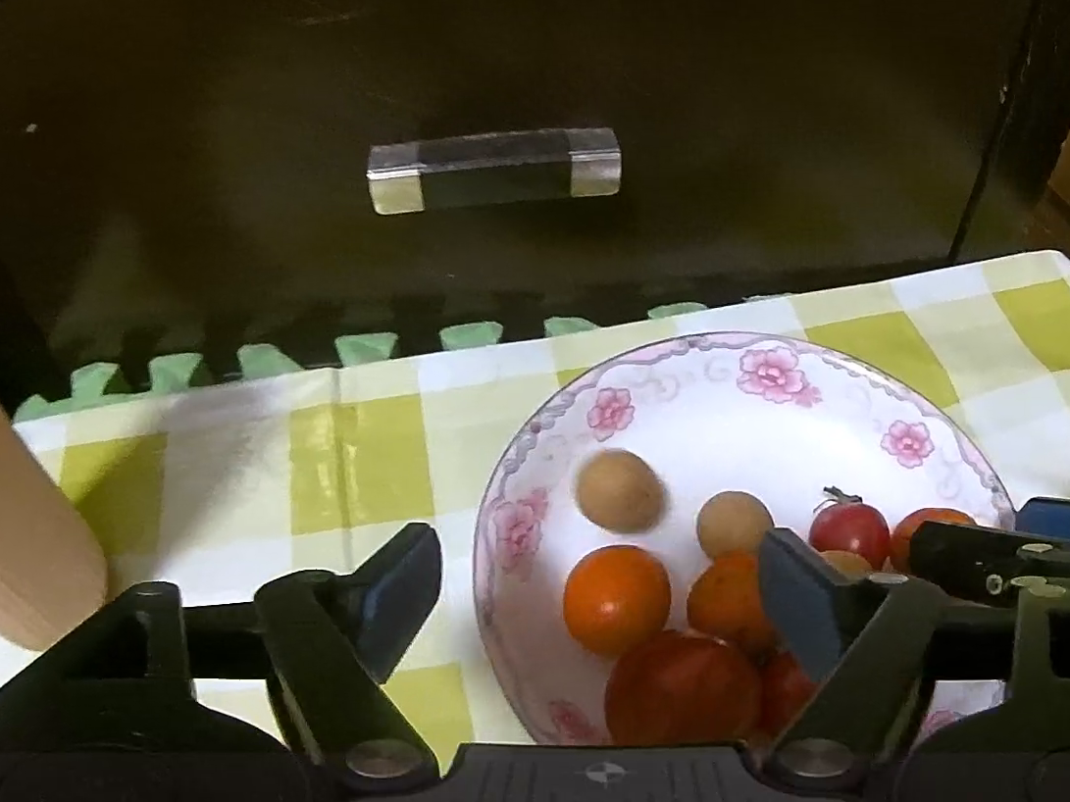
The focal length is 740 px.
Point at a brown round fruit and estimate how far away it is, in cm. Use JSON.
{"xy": [619, 495], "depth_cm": 23.4}
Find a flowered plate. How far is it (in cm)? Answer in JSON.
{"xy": [766, 415], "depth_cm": 26.8}
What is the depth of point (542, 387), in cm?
28.8
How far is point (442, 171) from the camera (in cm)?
23.7
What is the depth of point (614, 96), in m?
0.247
